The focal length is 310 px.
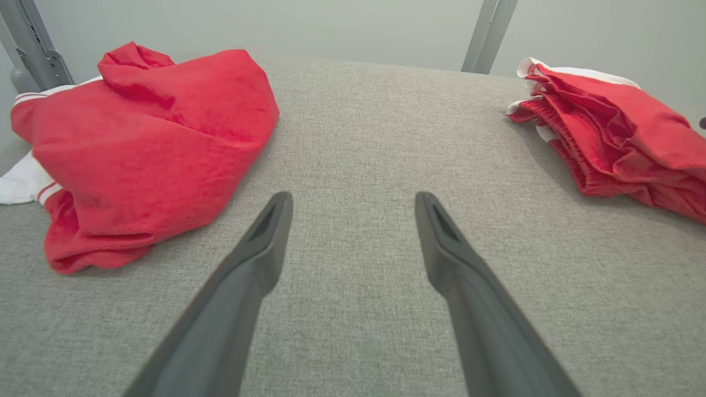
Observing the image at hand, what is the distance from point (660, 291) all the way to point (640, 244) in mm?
35

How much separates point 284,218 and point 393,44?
2.298 feet

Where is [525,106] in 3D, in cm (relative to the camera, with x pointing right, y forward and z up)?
(15.4, 27.1, 8.3)

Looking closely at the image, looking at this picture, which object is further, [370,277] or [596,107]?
[596,107]

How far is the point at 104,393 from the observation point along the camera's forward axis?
0.13 metres

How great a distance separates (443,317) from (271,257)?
120 millimetres

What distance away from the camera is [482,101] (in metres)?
0.34

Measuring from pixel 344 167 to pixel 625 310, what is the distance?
0.20 m

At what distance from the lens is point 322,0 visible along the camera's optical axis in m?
0.61

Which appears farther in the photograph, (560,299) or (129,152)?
(560,299)

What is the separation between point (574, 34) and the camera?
684mm

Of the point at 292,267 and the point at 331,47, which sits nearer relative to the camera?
the point at 292,267

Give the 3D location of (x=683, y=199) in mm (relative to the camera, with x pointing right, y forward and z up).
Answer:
(244, 220, -1)

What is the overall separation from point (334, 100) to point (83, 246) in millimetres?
234

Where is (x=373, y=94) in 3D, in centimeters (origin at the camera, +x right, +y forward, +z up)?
(2.2, 32.3, 11.1)

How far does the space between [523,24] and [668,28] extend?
14.10 inches

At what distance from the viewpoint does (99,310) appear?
147 mm

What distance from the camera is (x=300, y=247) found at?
0.18m

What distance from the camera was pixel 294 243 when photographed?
7.23 inches

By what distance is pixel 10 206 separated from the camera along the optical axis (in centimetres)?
18.4

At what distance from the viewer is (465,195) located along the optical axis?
22.5 centimetres

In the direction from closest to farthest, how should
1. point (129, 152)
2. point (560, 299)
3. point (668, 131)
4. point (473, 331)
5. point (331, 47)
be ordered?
point (473, 331) < point (129, 152) < point (560, 299) < point (668, 131) < point (331, 47)

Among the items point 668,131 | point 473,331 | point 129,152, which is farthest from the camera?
point 668,131
